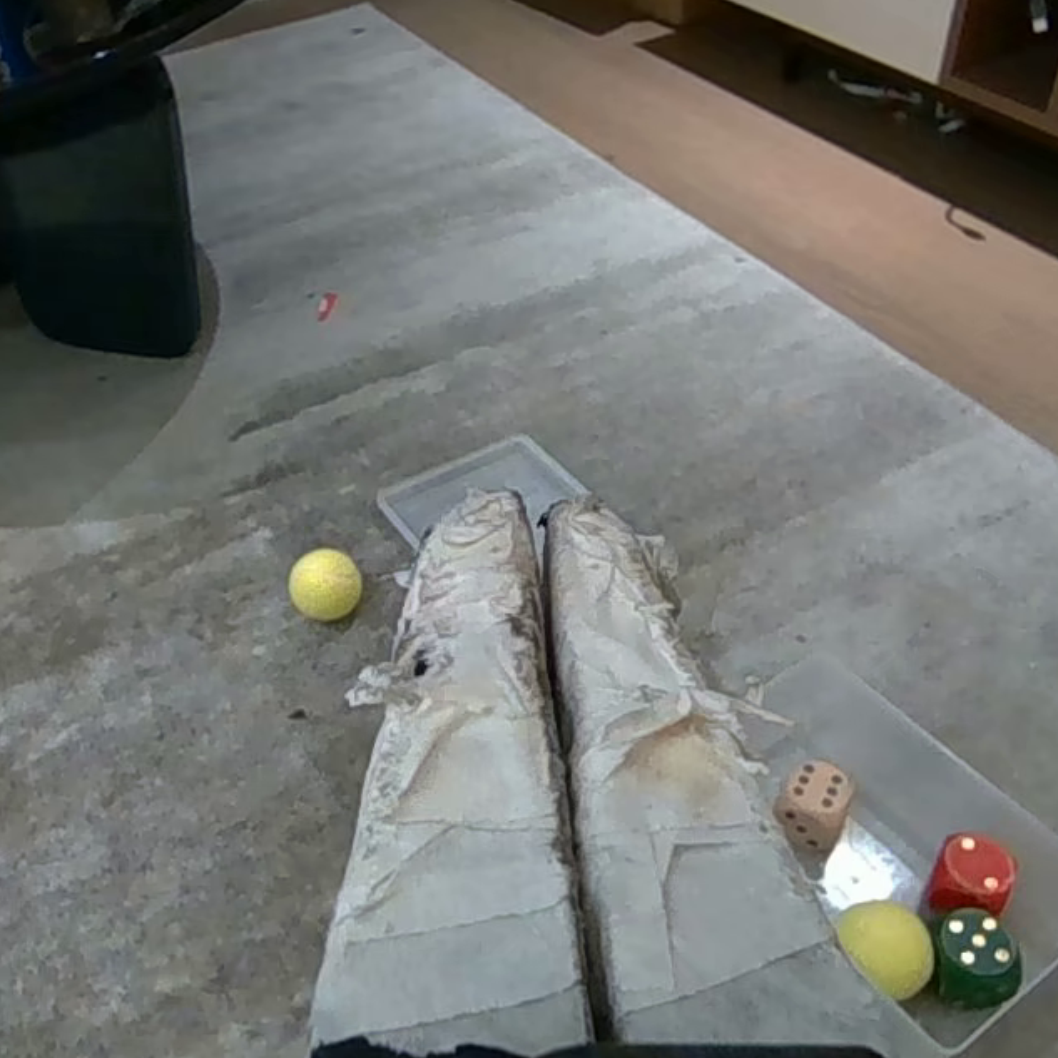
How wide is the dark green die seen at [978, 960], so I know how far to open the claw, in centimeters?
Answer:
A gripper closing on the dark green die seen at [978, 960] needs an opening of about 5.1 cm.
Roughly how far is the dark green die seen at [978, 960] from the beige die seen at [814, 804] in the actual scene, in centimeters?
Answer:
The dark green die seen at [978, 960] and the beige die seen at [814, 804] are 14.3 cm apart.
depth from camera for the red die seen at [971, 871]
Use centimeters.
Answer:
The red die seen at [971, 871] is at a depth of 71.9 cm.
